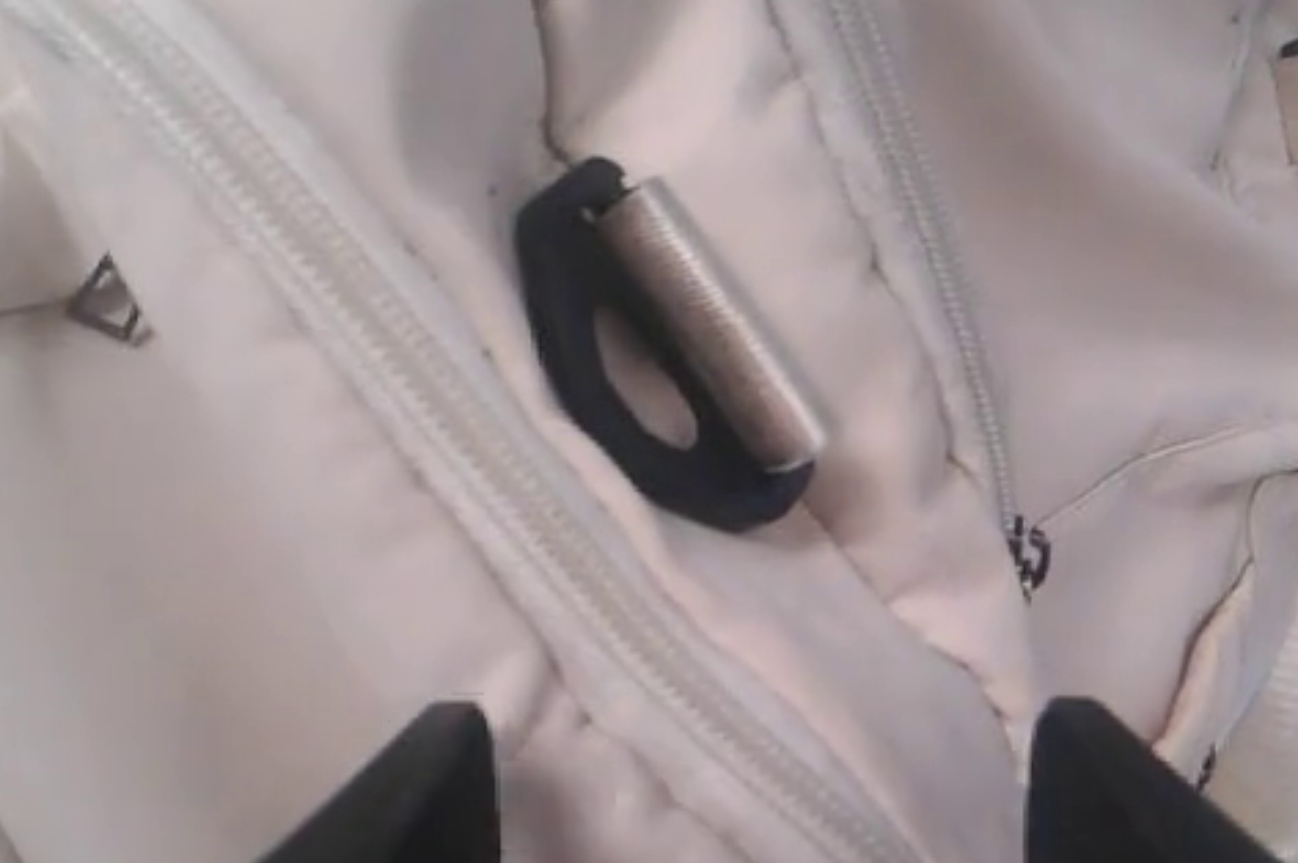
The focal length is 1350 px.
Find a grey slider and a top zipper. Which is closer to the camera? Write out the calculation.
Grey slider: at (713, 320), depth: about 16.9 cm
Top zipper: at (358, 292), depth: about 13.5 cm
Comparison: 13.5 < 16.9
Closer to the camera: top zipper
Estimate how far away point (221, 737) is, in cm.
22.7
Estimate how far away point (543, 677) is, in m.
0.143
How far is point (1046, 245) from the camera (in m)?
0.323
